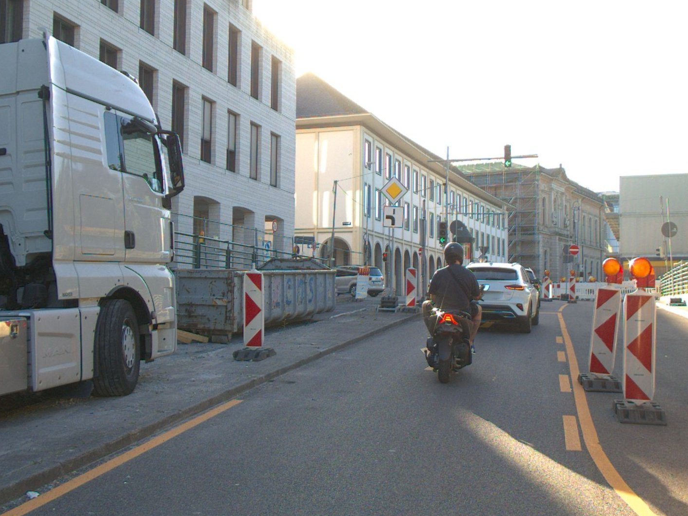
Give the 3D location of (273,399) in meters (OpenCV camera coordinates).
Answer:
(-0.75, 1.45, 8.45)

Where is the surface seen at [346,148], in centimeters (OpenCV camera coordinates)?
(18, -711, 5380)

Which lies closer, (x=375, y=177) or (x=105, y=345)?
(x=105, y=345)

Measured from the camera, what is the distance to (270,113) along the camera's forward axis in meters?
38.9

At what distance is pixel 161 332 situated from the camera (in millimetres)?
9315

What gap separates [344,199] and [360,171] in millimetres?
2111

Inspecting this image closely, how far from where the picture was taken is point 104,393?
7.96 m

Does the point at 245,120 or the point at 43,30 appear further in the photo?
the point at 245,120

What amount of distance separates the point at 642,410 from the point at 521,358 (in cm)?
310

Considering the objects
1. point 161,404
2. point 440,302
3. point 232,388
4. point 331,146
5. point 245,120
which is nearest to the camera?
point 161,404

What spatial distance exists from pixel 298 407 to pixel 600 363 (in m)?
3.93

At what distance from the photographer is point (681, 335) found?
16682 millimetres

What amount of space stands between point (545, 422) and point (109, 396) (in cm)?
436

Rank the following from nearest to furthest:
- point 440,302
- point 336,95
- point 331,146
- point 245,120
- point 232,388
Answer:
1. point 232,388
2. point 440,302
3. point 245,120
4. point 331,146
5. point 336,95

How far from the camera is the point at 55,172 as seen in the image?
23.5ft

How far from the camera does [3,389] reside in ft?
20.7

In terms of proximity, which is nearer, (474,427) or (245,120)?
(474,427)

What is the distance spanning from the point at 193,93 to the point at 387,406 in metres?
25.3

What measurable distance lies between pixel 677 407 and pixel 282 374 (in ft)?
15.5

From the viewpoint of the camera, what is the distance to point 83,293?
24.3 feet

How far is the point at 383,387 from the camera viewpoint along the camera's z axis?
9.45 metres

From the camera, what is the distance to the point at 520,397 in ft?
29.0

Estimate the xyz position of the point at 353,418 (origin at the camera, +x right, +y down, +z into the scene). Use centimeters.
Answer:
(9, 147, 760)
